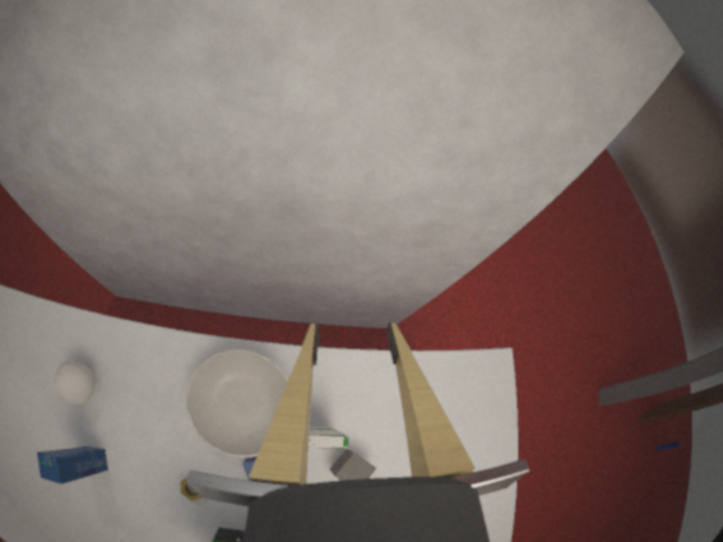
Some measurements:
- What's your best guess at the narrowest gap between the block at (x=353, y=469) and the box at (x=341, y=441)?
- About 26 millimetres
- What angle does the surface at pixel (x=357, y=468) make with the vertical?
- About 90°
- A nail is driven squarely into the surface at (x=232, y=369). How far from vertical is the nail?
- About 38°
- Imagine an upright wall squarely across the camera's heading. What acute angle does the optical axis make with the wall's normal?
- About 61°
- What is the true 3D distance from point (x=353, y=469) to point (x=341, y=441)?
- About 84 millimetres
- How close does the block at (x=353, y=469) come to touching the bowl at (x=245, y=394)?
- About 81 millimetres
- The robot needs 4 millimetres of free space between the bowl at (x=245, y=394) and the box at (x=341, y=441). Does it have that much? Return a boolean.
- True
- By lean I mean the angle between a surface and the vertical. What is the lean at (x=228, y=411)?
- About 90°
